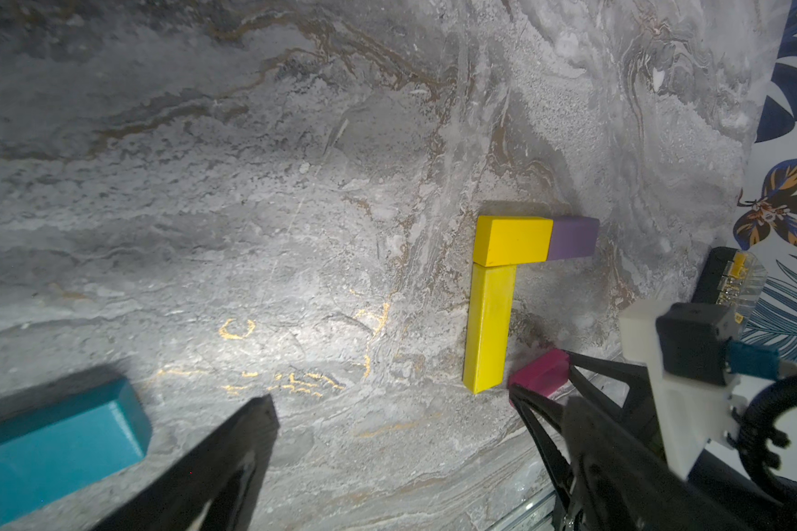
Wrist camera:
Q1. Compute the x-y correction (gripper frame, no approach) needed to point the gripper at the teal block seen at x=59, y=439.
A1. Move 129 mm to the left and 21 mm down.

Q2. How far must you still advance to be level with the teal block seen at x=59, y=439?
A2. 6 mm.

